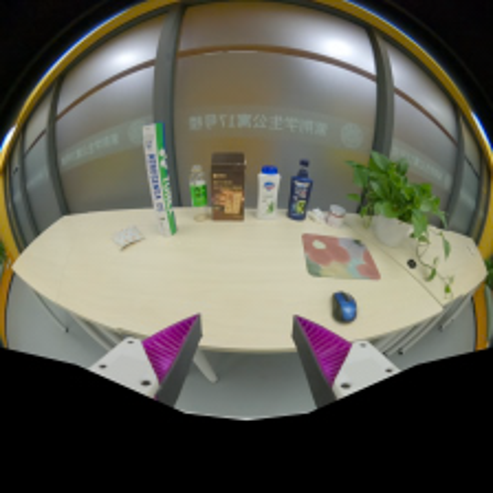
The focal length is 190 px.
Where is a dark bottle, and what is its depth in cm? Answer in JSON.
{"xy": [300, 190], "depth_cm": 66.3}
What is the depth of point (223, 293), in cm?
45.6
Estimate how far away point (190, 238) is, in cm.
63.1
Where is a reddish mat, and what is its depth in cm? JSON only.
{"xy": [340, 256], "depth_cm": 57.3}
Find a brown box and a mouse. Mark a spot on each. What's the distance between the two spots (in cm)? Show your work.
Brown box: pixel (227, 185), depth ≈ 63.9 cm
Mouse: pixel (344, 307), depth ≈ 37.9 cm
Gap in the image plane ≈ 44.7 cm
Depth gap = 63.9 - 37.9 = 26.0 cm
Straight-line distance = sqrt(gap in the image plane^2 + depth gap^2) = sqrt(44.7^2 + 26.0^2) = 51.7 cm
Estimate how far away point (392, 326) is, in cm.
35.5
